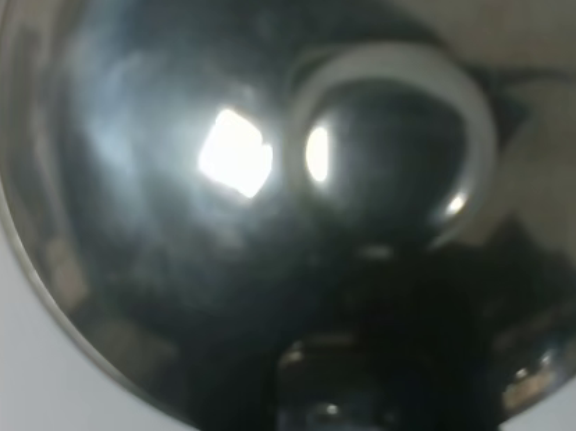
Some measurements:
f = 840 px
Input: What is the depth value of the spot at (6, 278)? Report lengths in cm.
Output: 26.9 centimeters from the camera.
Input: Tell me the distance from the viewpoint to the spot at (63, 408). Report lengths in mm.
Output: Depth: 270 millimeters.
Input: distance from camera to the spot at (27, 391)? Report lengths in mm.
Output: I'd say 113 millimeters.
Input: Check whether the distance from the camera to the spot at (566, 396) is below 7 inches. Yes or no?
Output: No.
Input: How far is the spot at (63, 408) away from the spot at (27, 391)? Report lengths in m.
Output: Just about 0.166 meters.
